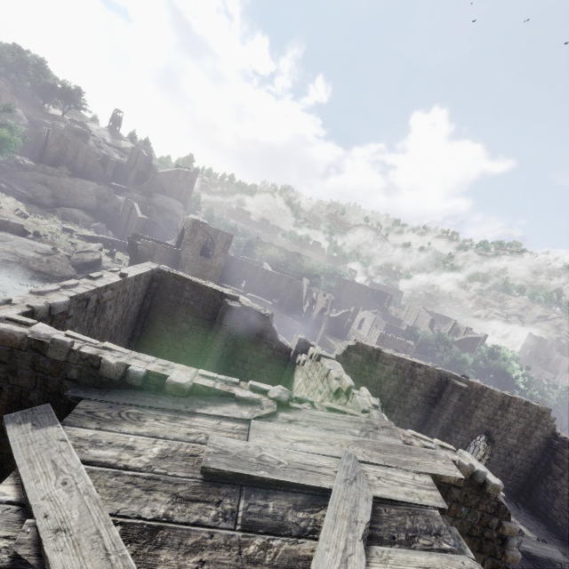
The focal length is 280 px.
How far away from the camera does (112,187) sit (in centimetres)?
6150

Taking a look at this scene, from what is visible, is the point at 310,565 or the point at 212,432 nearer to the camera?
the point at 310,565

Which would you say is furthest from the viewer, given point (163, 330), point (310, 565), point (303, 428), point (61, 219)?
point (61, 219)

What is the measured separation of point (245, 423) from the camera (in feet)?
19.9

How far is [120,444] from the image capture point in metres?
5.07

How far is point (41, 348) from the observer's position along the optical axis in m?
5.93

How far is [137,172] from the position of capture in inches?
2813

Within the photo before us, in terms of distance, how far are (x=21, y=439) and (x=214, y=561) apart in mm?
3735

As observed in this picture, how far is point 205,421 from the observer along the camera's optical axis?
592cm

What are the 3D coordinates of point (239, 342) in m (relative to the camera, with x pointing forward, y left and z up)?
(16.39, 2.59, -3.35)

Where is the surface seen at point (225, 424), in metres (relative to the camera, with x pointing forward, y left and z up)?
(5.95, 1.24, -2.93)

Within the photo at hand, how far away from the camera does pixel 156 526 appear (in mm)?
4008

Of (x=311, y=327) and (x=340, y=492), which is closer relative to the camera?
(x=340, y=492)

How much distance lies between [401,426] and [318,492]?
16.2 metres

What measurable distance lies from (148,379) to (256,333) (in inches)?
405

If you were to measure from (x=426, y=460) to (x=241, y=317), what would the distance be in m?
11.3

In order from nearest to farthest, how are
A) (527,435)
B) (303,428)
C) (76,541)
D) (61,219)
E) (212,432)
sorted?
(76,541)
(212,432)
(303,428)
(527,435)
(61,219)

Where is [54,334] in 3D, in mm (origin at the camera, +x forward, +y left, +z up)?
(6012, 4856, -1061)

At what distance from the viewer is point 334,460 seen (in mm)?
5512

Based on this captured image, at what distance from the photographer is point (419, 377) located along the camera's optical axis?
58.7 ft

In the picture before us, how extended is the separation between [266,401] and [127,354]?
3.39m

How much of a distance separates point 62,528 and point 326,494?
3.82 meters
